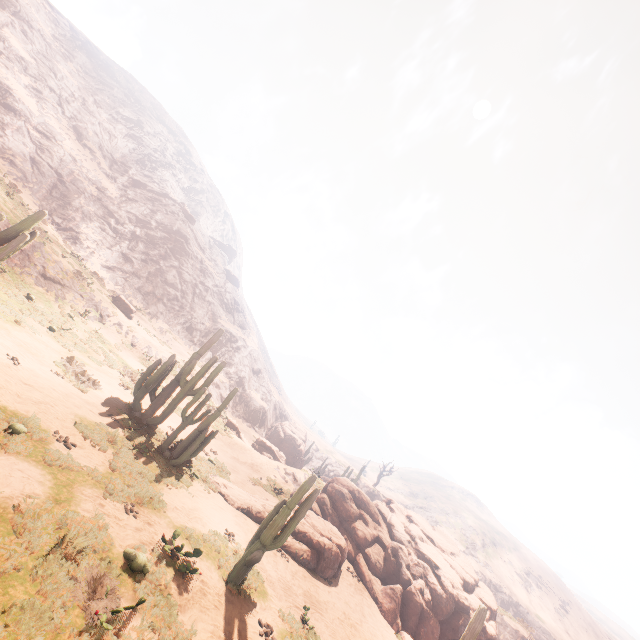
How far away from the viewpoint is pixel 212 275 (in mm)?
56438

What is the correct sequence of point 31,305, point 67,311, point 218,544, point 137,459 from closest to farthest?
point 218,544 < point 137,459 < point 31,305 < point 67,311

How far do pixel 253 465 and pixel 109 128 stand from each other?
225 feet

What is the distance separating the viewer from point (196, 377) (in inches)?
615

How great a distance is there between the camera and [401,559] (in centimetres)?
1798

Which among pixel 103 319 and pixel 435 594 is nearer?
pixel 435 594

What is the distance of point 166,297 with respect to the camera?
43.7 m

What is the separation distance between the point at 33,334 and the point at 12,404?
299 inches

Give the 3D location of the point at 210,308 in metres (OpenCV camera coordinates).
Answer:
(-17.38, -1.82, 50.78)

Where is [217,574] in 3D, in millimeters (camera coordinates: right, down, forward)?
(-2783, 6909, 8688)

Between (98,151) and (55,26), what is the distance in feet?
97.6

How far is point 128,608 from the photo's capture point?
553cm

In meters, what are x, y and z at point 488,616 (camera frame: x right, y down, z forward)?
(9.54, 16.79, 18.12)

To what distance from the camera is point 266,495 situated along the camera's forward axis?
19.1 metres

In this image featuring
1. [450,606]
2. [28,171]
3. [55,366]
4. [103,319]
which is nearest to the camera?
[55,366]

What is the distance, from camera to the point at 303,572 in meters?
13.2

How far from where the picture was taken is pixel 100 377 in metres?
16.3

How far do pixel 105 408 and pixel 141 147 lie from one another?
234ft

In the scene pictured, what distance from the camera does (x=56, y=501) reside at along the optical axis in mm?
6633

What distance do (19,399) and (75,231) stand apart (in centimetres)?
3537

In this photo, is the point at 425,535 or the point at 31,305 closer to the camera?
the point at 31,305

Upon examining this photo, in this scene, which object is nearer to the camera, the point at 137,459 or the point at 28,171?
the point at 137,459

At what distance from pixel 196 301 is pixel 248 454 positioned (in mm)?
30822
